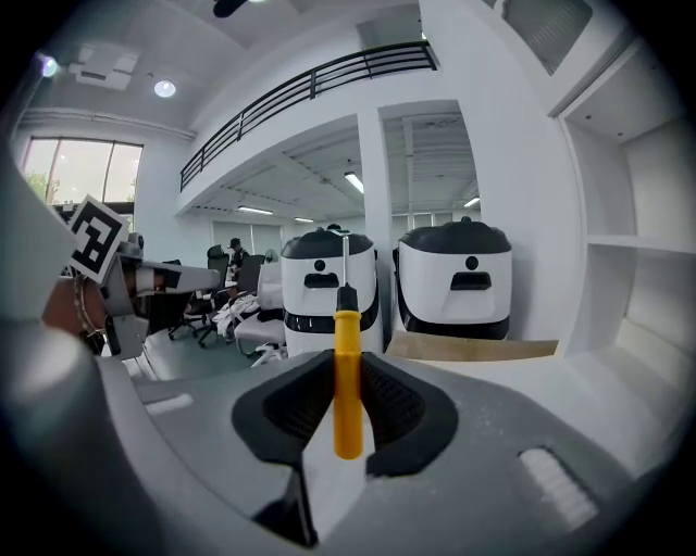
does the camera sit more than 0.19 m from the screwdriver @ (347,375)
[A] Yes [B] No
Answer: B
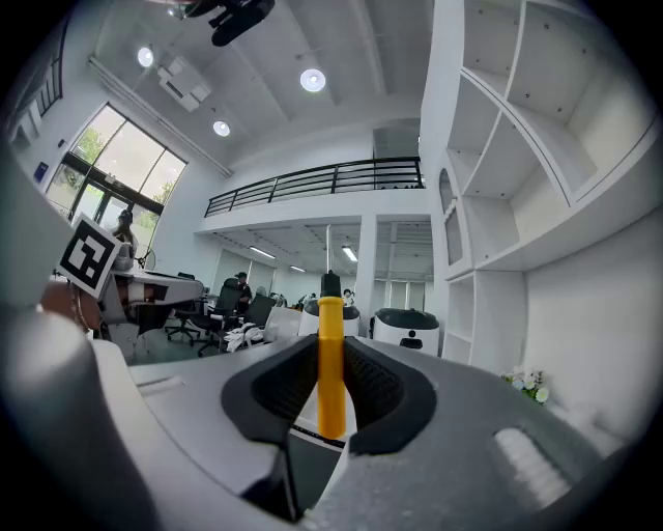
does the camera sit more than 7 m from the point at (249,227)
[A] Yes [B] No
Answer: B
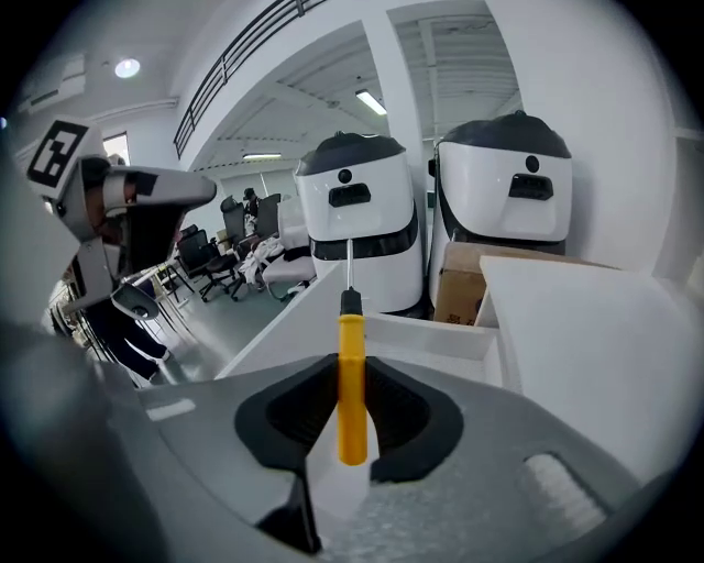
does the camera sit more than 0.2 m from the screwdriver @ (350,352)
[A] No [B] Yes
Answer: A
